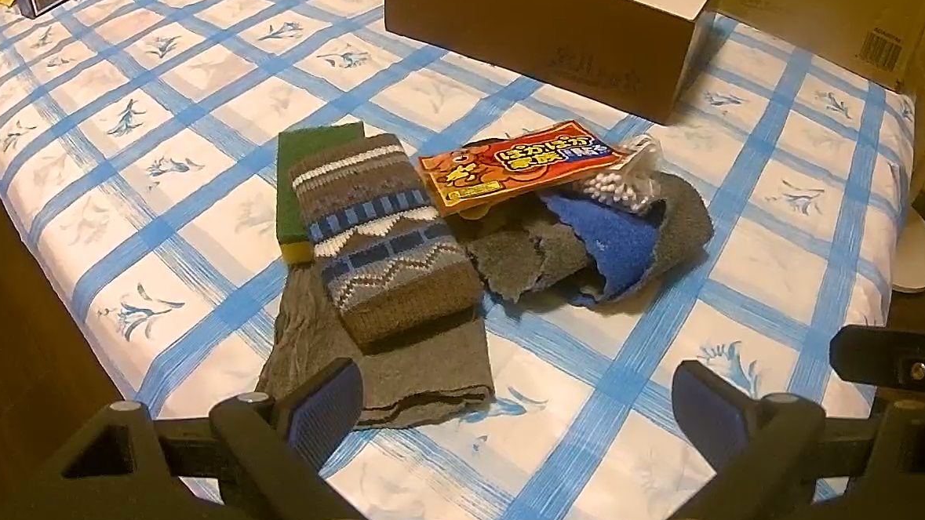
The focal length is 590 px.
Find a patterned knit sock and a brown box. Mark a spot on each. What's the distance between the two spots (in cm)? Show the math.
Patterned knit sock: pixel (393, 267), depth ≈ 35.9 cm
Brown box: pixel (602, 12), depth ≈ 51.5 cm
Offset in the image plane ≈ 27.2 cm
Depth offset = 51.5 − 35.9 = 15.6 cm
Total distance = √(offset in the image plane² + depth offset²) = √(27.2² + 15.6²) = 31.4 cm
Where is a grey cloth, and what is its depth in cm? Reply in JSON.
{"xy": [432, 372], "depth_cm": 34.0}
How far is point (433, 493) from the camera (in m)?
0.297
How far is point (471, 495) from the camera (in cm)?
30.0
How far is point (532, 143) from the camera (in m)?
0.464
